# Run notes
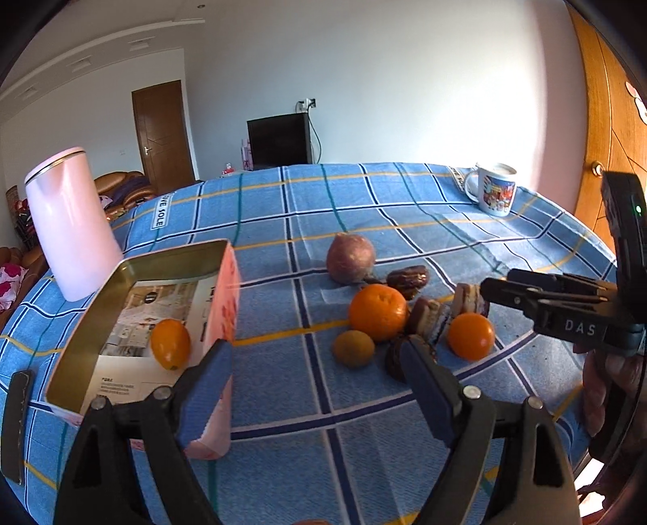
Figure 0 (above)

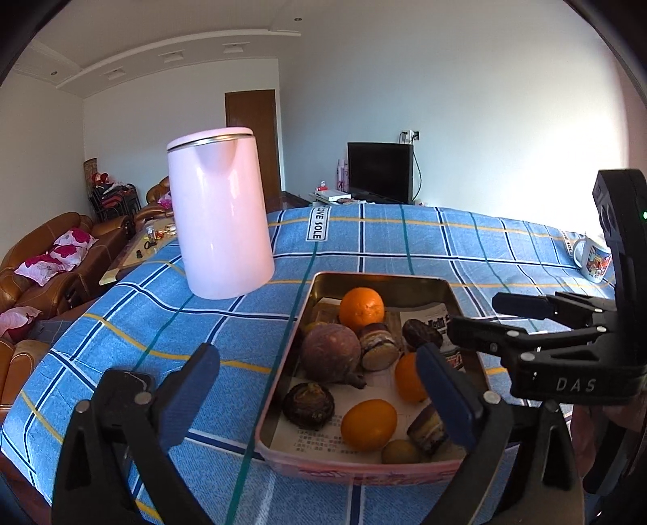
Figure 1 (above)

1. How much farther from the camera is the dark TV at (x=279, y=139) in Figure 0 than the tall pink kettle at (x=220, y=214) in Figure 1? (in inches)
53.0 inches
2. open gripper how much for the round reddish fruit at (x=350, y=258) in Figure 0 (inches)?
1.8 inches
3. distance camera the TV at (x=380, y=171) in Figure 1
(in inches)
67.5 inches
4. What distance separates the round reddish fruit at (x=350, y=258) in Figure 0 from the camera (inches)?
8.5 inches
